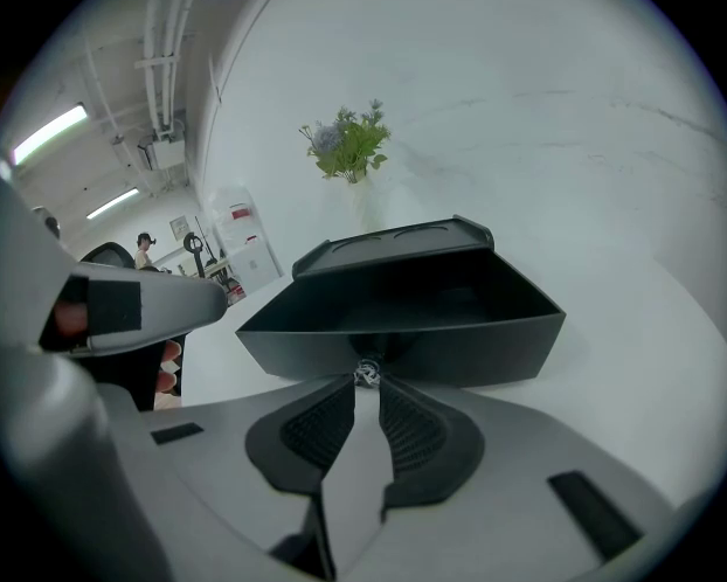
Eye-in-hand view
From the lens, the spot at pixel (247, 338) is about 14.1 cm away.
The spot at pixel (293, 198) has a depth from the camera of 75.7 cm.
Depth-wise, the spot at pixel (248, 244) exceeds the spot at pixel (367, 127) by 89.2 cm.
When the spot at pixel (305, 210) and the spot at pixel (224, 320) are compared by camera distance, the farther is the spot at pixel (305, 210).
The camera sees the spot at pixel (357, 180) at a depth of 33.0 cm.
